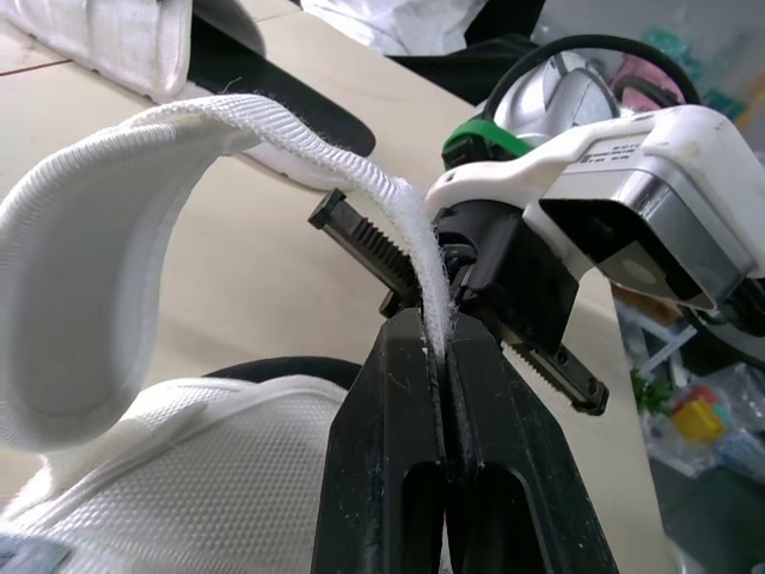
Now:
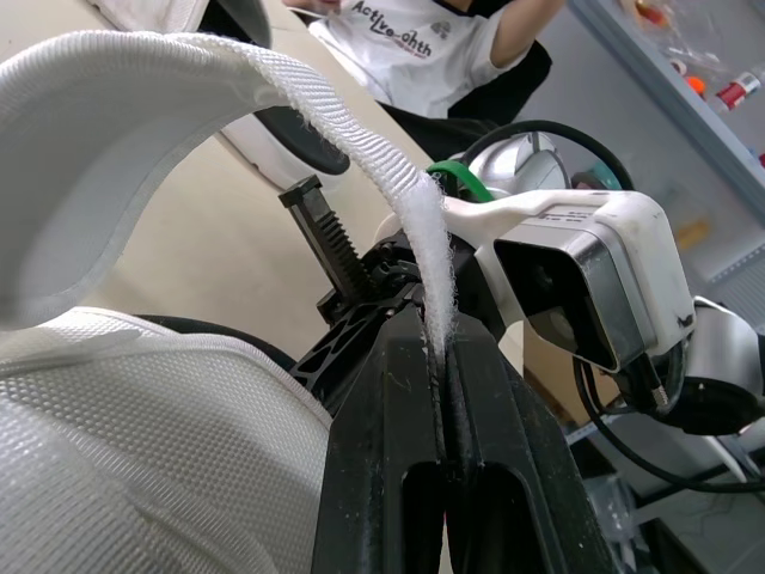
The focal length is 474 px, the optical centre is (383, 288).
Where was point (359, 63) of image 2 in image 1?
[360, 19]
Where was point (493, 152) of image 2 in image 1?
[516, 92]
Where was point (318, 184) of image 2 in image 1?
[342, 196]
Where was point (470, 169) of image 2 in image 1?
[495, 120]
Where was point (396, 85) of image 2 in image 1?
[404, 28]
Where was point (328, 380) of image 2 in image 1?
hidden
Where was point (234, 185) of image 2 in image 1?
[271, 202]
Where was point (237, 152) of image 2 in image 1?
[264, 166]
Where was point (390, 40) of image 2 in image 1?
out of view
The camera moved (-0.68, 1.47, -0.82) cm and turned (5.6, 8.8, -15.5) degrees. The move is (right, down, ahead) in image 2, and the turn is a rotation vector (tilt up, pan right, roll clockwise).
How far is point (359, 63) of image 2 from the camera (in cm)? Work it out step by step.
In image 1: (360, 19)
Lens distortion: small
Corrected for the turn = (360, 19) rotated by (-5.6, -8.8, 15.5) degrees = (354, 69)
Shift in y = 69 - 63 = 6 px, too small to triangulate
Estimated depth: about 97.8 cm
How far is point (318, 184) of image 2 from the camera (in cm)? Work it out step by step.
In image 1: (342, 196)
Lens distortion: small
Corrected for the turn = (342, 196) rotated by (-5.6, -8.8, 15.5) degrees = (289, 224)
Shift in y = 224 - 184 = 40 px
Pixels from centre = 224 - 288 = -64 px
Depth = (focal length * move down - pixels from centre * move ahead) / shift = (474 * 1.47 - (-64) * (-0.82)) / 40 = (696.78 - 52.48) / 40 = 644.3 / 40 = 16.1 cm
